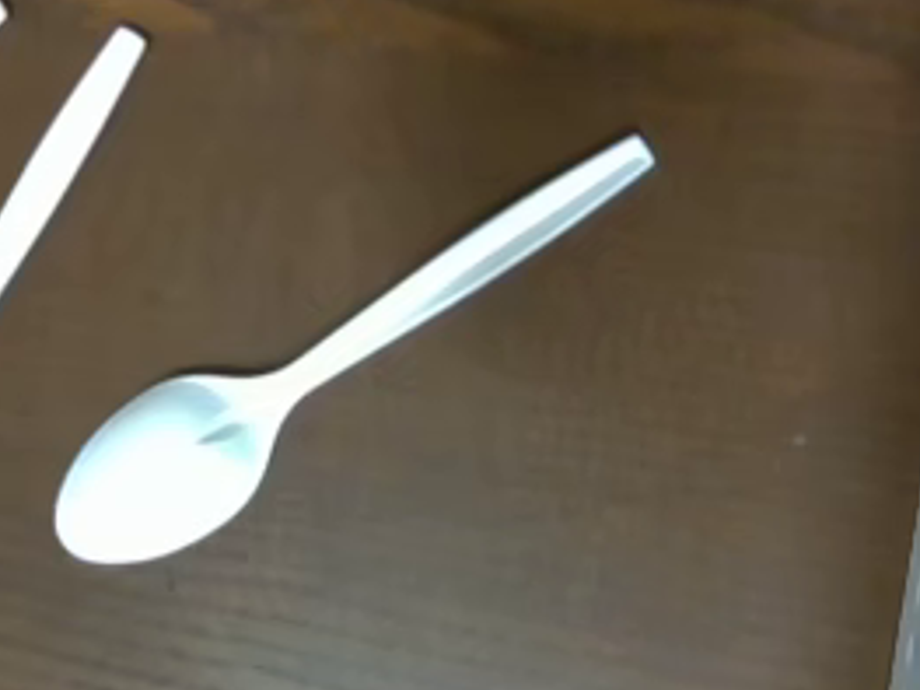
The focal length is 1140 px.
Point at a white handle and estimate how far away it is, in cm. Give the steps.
Location: (564, 201)
Edges: (277, 393), (644, 148)
Size in the image = sqrt((644 - 277)**2 + (393 - 148)**2) = 441 px
True size ~ 10.3 cm
Distance = focal length * true size / size in the image = 1140 * 10.3 / 441 = 26.6 cm
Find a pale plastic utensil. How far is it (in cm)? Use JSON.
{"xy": [169, 467], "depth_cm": 27.9}
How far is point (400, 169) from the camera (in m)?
0.271
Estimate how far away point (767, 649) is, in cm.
26.5
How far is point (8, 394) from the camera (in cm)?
28.6
